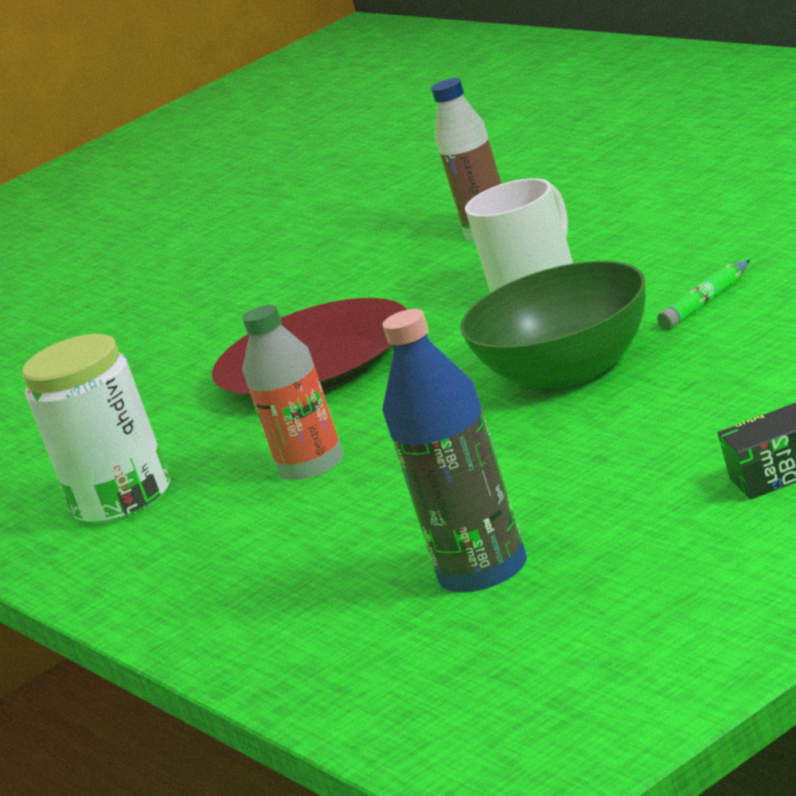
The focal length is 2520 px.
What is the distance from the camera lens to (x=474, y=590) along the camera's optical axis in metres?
1.836

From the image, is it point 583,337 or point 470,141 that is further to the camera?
point 470,141

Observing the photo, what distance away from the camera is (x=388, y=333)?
178.1cm

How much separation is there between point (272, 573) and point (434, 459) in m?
0.227

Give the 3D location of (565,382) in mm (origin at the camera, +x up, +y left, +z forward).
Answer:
(13, -139, 2093)

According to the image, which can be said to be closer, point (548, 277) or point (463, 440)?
point (463, 440)

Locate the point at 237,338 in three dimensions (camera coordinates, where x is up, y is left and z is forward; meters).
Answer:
(0.057, 0.155, 2.444)

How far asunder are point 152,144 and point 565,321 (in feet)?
3.552

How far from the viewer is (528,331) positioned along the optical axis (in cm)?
218.9

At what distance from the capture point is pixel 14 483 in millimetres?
2278

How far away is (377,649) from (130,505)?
398 millimetres

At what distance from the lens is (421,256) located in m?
2.500

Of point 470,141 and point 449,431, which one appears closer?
point 449,431

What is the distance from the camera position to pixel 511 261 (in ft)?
7.461

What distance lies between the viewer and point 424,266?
2.473 metres

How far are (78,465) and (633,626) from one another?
1.921 feet

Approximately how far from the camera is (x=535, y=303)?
2.196 meters
